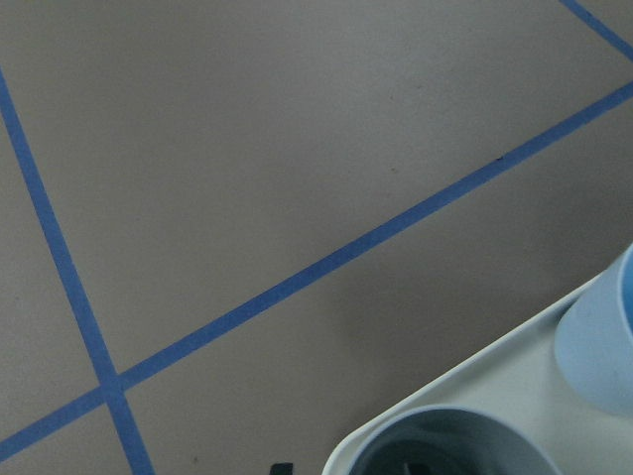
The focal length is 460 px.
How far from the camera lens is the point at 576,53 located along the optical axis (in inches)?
12.86

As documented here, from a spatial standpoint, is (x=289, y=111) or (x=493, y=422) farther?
(x=289, y=111)

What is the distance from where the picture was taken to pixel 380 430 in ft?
0.582

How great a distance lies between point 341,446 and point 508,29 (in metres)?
0.309

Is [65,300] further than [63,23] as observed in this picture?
No

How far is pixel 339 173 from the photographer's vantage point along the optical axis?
29.6 cm

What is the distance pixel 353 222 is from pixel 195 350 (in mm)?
117

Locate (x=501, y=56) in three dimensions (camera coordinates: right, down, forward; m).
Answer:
(0.132, -0.130, 0.329)

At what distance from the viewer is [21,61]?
35.5cm

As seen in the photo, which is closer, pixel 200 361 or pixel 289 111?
pixel 200 361

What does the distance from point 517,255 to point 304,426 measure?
0.153 m

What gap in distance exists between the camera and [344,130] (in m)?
0.310

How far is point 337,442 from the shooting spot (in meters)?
0.230

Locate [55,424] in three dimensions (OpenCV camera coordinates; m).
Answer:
(-0.138, 0.099, 0.241)

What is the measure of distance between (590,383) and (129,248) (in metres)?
0.257

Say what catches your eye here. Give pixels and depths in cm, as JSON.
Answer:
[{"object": "grey cup", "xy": [445, 440], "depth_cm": 20.8}]

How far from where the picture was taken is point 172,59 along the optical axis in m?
0.346

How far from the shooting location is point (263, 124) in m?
0.316
